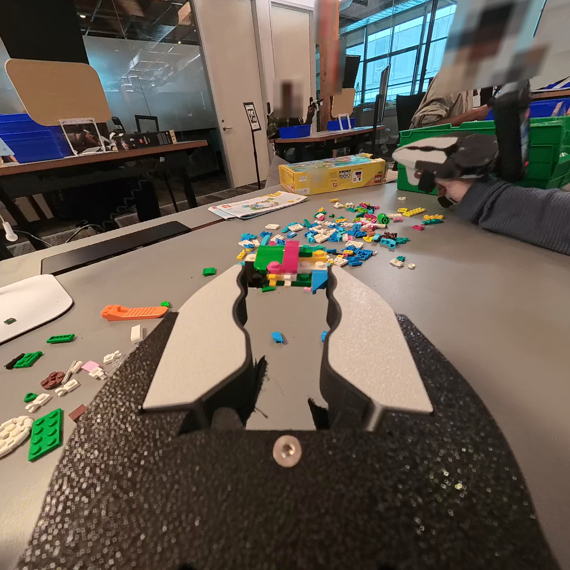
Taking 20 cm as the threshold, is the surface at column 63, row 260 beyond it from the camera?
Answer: yes
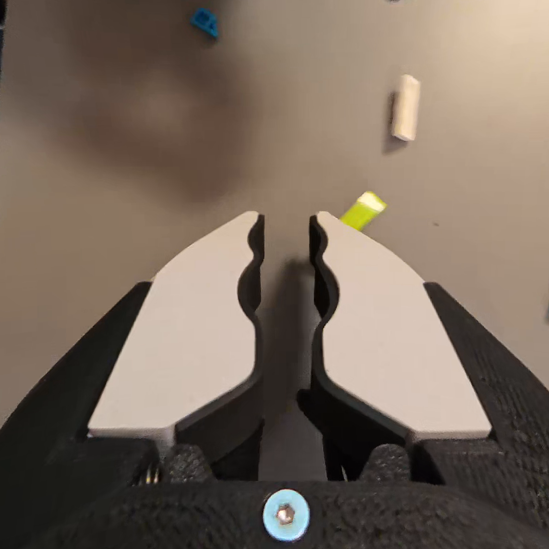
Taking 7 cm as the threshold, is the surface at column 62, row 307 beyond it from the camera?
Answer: yes
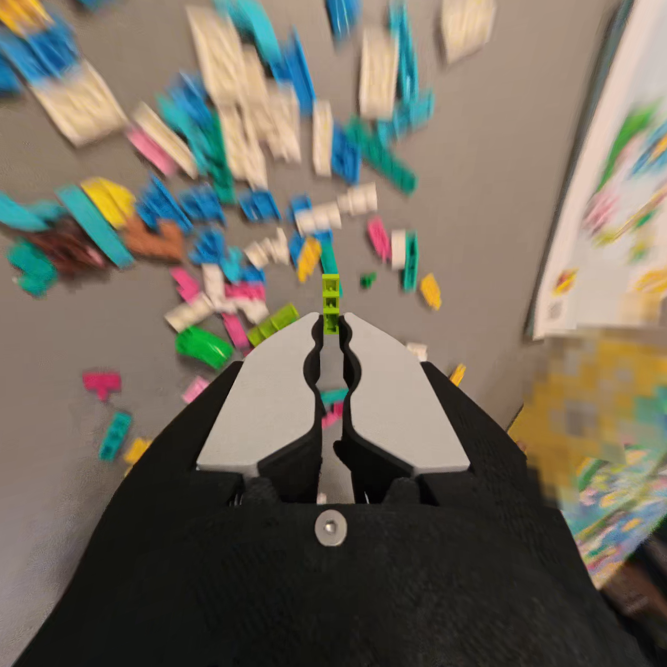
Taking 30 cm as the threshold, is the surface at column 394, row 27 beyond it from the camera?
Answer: no
